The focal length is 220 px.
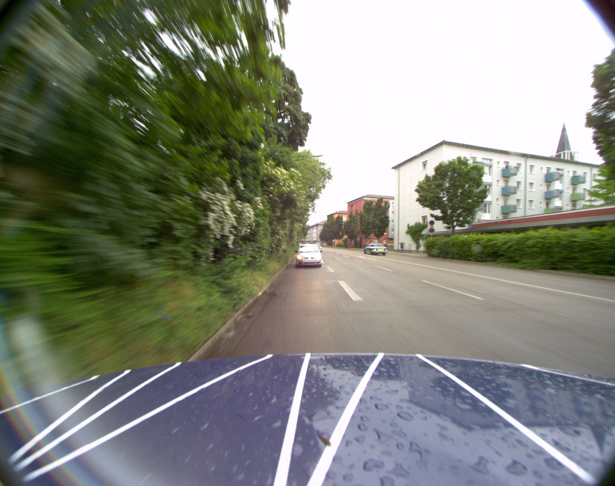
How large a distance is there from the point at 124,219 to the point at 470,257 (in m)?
22.9

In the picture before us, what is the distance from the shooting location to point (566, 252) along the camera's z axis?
37.9 ft

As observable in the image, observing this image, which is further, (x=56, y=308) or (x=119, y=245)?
(x=119, y=245)

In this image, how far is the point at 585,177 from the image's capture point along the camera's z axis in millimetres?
37512

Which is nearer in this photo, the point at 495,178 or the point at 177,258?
the point at 177,258

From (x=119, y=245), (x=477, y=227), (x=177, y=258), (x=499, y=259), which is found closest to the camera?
(x=119, y=245)

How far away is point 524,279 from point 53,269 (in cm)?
1410

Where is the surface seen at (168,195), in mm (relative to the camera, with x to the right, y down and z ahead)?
(-2570, -903, 3948)

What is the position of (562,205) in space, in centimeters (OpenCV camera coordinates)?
(4224, -661, 3593)

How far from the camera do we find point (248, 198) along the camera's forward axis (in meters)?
7.65

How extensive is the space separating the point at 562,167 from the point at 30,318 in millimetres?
57437

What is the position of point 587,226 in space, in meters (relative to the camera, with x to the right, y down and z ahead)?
(17.85, -1.24, 13.82)

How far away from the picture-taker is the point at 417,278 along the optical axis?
964 cm

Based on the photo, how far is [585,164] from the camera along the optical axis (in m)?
37.0

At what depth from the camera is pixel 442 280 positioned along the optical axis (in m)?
9.16

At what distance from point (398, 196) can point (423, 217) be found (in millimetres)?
6860

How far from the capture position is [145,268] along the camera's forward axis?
3.42 m

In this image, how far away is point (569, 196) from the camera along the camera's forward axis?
3631cm

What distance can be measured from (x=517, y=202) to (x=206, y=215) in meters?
45.2

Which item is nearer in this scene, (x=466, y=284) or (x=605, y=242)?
(x=466, y=284)

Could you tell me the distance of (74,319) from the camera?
6.07 feet

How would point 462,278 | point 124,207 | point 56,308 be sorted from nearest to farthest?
1. point 56,308
2. point 124,207
3. point 462,278

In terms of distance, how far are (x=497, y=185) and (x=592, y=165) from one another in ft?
73.4
